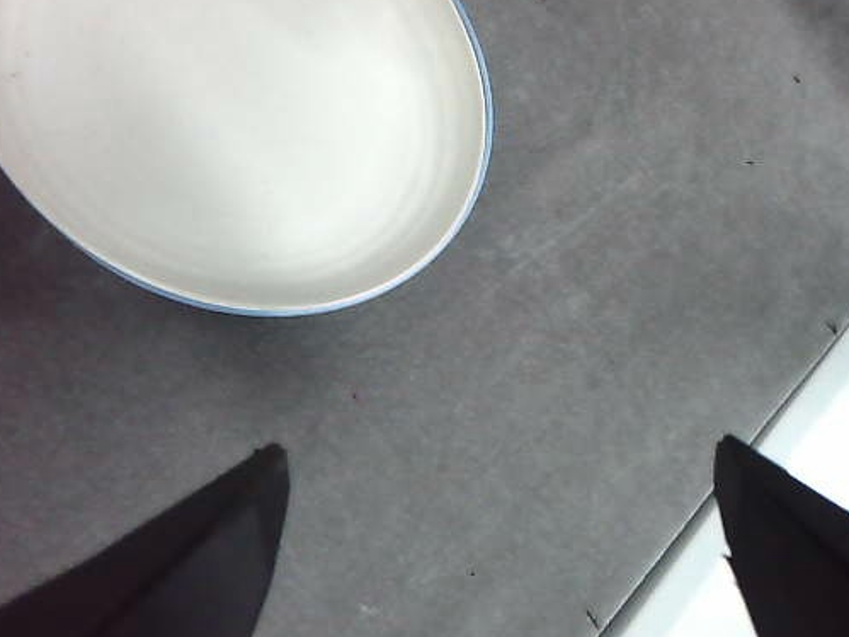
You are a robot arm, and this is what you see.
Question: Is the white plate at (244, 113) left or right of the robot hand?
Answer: left

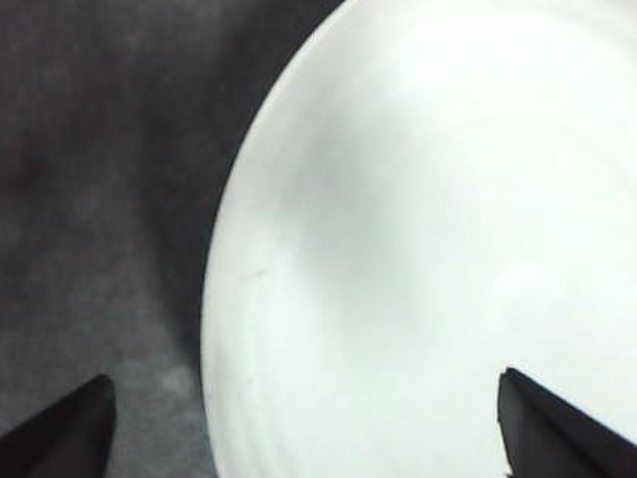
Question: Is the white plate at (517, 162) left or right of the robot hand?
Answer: right

